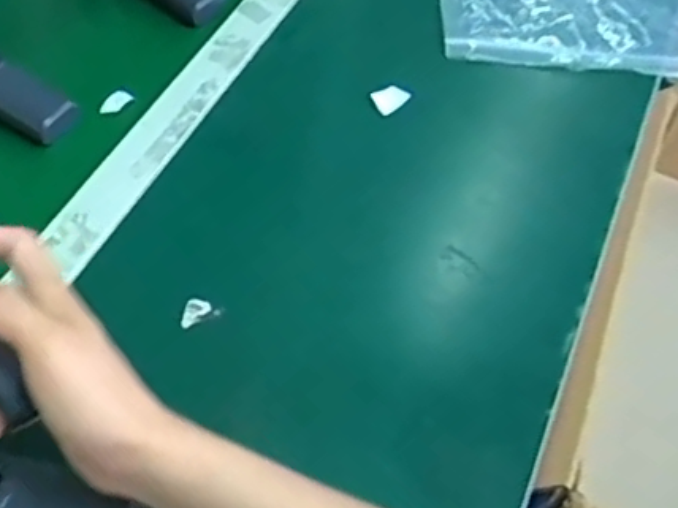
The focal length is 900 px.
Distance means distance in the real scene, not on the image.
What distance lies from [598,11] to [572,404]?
40.5 cm

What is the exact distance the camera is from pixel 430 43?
76.6cm

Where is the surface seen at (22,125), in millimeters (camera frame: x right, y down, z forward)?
(-229, -93, 625)

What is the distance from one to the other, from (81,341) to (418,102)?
1.351ft

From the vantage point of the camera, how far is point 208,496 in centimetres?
40.5

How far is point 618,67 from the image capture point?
0.771 meters

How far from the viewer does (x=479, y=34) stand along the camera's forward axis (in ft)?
2.554

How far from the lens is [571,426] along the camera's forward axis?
1.804 feet

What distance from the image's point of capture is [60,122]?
63.5cm

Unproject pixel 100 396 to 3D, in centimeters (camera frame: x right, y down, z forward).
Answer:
(-10.7, 6.4, 39.2)

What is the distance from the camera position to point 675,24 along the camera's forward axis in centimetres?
80.8

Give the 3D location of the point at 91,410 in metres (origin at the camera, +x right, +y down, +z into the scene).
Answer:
(-0.111, 0.070, 0.392)

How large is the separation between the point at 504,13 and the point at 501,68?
60 mm

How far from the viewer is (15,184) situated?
1.990 ft

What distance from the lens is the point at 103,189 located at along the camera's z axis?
24.04 inches
